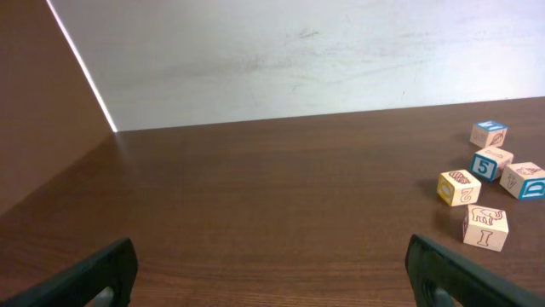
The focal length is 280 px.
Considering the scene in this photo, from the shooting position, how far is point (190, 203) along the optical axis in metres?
0.408

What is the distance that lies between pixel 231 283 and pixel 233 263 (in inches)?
0.99

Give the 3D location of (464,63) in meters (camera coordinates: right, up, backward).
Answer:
(0.363, 0.172, -0.520)

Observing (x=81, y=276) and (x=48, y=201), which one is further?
(x=48, y=201)

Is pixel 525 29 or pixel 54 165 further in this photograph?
pixel 54 165

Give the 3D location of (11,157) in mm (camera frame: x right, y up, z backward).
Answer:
(-461, -6, -481)

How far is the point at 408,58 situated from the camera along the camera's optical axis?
0.529 m

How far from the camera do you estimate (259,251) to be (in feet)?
1.018

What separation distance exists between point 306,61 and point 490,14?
0.325 meters

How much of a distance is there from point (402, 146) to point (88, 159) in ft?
2.076

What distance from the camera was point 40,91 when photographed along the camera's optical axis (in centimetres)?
53.3

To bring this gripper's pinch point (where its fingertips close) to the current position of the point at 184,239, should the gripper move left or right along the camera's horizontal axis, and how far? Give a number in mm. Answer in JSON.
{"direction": "left", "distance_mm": 111}

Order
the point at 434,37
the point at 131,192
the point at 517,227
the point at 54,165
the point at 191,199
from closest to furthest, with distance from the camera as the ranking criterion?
the point at 517,227 < the point at 191,199 < the point at 131,192 < the point at 434,37 < the point at 54,165

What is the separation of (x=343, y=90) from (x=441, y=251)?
0.534 metres

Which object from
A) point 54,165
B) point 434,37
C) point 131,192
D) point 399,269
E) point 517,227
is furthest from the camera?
point 54,165

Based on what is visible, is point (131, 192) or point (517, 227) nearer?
point (517, 227)

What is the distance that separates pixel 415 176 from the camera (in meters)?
0.380

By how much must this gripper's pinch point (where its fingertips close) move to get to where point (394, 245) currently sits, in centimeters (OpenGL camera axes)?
(12.8, -6.2, -19.4)

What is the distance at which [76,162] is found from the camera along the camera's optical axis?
597mm

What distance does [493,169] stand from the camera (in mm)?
344

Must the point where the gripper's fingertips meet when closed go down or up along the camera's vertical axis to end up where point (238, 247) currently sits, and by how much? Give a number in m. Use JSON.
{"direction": "down", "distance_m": 0.075}

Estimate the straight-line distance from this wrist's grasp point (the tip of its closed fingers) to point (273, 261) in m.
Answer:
0.216

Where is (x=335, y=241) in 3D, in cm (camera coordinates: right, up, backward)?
(6.8, -9.7, -30.6)

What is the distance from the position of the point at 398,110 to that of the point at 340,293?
17.29 inches

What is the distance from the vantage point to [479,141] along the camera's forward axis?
0.417 meters

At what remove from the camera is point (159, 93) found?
0.636 metres

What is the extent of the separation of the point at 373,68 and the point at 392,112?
0.099m
